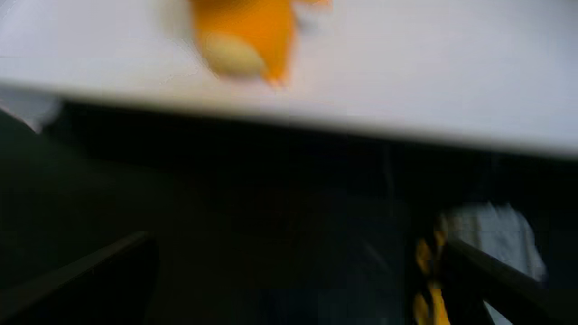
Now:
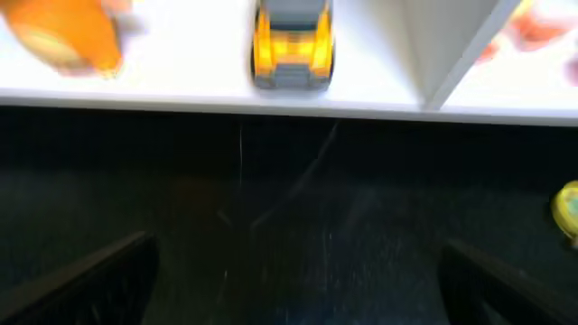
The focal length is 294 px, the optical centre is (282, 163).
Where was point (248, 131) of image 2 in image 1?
[399, 151]
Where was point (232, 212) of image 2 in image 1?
[390, 249]
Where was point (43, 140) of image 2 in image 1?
[172, 144]
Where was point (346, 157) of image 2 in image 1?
[522, 193]
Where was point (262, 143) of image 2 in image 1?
[416, 166]
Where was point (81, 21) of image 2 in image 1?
[282, 29]
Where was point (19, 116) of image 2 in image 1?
[145, 116]
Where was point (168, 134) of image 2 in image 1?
[306, 147]
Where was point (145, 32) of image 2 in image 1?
[313, 35]
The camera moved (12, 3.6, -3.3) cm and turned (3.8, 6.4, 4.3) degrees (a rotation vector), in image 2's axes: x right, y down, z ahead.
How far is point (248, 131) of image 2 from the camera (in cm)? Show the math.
Same point in image 1: (399, 151)
Lens distortion: small
Without the rotation = (399, 151) rotated by (-3.8, -6.4, -4.3) degrees = (362, 163)
Disparity in x = 362 - 248 = 114 px
Pixels from centre = 362 - 282 = 80 px
Depth = (focal length · move right - pixels from centre · move ahead) / disparity = (294 · 12 - 80 · (-3.3)) / 114 = (3528 - (-264)) / 114 = 3792 / 114 = 33.3 cm
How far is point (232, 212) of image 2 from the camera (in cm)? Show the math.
Same point in image 1: (390, 249)
Lens distortion: small
Without the rotation = (390, 249) rotated by (-3.8, -6.4, -4.3) degrees = (363, 260)
Disparity in x = 363 - 232 = 131 px
Pixels from centre = 363 - 282 = 81 px
Depth = (focal length · move right - pixels from centre · move ahead) / disparity = (294 · 12 - 81 · (-3.3)) / 131 = (3528 - (-267.3)) / 131 = 3795.3 / 131 = 29.0 cm
